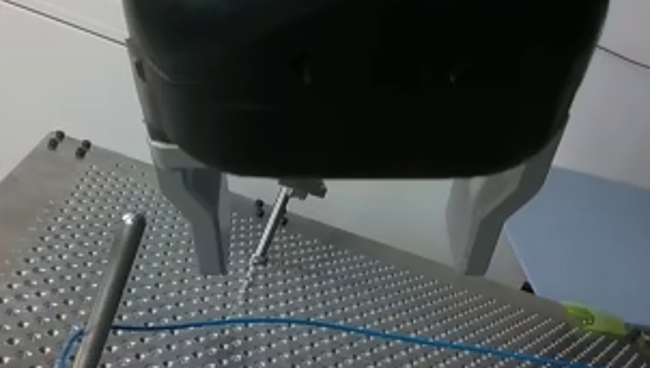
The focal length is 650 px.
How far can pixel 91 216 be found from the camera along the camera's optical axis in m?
0.600

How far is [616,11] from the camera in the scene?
57.39 inches

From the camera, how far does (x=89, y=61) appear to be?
3.825ft

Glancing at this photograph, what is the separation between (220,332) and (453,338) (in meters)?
0.271

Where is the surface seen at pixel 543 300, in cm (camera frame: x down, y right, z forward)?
(15.7, 29.3, 88.6)

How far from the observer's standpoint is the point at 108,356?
1.420 feet

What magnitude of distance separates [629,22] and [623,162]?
1.057 ft

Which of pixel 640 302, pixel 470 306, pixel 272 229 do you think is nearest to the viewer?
pixel 272 229

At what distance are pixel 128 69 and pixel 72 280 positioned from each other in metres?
0.753

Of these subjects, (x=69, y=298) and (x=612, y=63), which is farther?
(x=612, y=63)

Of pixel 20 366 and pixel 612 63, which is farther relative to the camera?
pixel 612 63

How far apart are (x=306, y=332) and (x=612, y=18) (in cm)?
119.6

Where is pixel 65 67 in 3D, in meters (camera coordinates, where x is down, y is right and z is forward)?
(-0.207, -0.463, 1.167)

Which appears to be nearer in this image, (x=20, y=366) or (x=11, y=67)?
(x=20, y=366)

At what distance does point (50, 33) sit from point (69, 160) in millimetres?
548

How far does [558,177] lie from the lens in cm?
136.1

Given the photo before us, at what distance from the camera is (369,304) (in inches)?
26.26

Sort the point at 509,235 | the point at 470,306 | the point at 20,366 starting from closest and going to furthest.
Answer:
the point at 20,366, the point at 470,306, the point at 509,235

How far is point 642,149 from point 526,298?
883mm

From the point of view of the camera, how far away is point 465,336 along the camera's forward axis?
0.688 m

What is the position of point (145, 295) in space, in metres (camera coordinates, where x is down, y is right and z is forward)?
(0.090, -0.145, 0.517)

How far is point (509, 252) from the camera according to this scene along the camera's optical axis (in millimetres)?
1363

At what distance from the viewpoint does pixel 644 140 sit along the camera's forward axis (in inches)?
61.87
